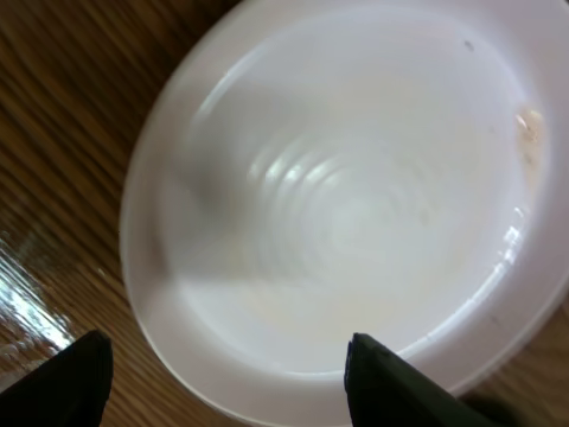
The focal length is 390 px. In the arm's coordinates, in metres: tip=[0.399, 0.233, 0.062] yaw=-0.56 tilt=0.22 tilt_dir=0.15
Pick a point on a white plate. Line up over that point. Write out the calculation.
White plate: pixel (358, 202)
Going straight down, the gripper lands at: (200, 248)
Gap right in the image ~ 0.066 m
Gap up in the image ~ 0.017 m
Image right, in the arm's axes = (cos(yaw), sin(yaw)) = (cos(-0.56), sin(-0.56)) = (0.847, -0.531)
Image up, in the arm's axes = (-sin(yaw), cos(yaw)) = (0.531, 0.847)
Move = gap right * image right + gap up * image up = 0.066 * (0.847, -0.531) + 0.017 * (0.531, 0.847) = (0.065, -0.021) m
New position = tip + move = (0.399, 0.233) + (0.065, -0.021) = (0.464, 0.212) m
Distance to move = sqrt(0.065**2 + (-0.021)**2) = 0.068 m
Lined up before the move (within 0.02 m)? 0.068 >= 0.02, so no
